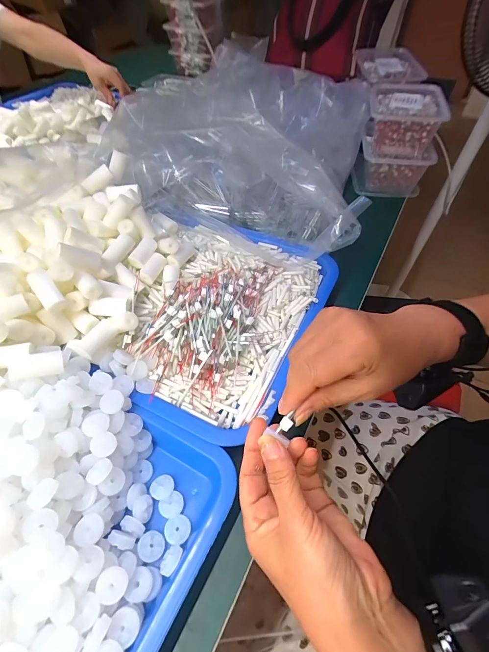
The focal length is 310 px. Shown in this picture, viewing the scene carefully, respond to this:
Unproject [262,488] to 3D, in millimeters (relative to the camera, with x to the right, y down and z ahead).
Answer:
(13, 122, 236)

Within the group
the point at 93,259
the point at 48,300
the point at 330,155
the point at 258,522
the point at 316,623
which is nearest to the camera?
the point at 316,623

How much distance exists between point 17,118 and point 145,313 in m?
0.600

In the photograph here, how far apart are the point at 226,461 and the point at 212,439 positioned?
22 millimetres

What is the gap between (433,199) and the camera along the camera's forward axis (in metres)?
1.038

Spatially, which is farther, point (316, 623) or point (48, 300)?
point (48, 300)

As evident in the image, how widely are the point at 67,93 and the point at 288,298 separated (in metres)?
0.954

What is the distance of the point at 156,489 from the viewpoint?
0.912 ft

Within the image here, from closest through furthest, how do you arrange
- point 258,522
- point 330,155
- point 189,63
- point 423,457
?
1. point 258,522
2. point 423,457
3. point 330,155
4. point 189,63

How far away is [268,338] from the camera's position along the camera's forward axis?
368mm

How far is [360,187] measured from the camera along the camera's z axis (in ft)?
1.889

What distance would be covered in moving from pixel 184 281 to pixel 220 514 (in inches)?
10.44

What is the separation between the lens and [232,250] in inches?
17.48

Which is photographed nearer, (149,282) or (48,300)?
(48,300)

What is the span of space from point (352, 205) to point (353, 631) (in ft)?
1.285

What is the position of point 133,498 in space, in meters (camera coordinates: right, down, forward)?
(-0.096, 0.148, 0.269)

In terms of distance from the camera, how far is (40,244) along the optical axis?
368mm

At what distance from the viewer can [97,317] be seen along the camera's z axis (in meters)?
0.347

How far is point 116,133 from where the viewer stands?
1.810 ft

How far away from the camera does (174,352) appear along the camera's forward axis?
13.19 inches

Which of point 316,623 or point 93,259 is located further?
point 93,259

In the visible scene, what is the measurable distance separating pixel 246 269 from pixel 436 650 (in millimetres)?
376

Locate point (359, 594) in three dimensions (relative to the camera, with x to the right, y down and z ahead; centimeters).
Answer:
(6.6, 15.4, 17.9)
